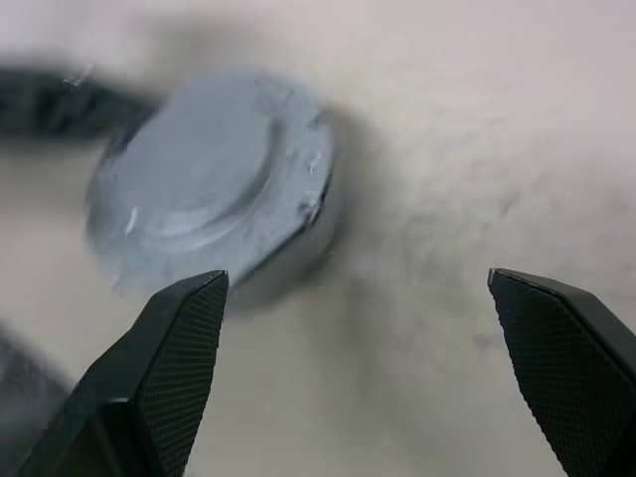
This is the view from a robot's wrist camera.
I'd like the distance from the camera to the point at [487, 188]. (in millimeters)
The z-distance from the camera to the point at [487, 188] is 143 millimeters.
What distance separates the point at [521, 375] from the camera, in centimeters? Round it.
The depth of the point at [521, 375] is 8 centimeters.
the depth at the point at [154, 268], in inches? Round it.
The camera is separated from the point at [154, 268] by 5 inches.
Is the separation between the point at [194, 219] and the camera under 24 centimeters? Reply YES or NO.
YES.
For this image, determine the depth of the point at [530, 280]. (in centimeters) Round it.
Along the camera's viewing axis, the point at [530, 280] is 9 centimeters out.
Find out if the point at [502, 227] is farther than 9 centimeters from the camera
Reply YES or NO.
YES.
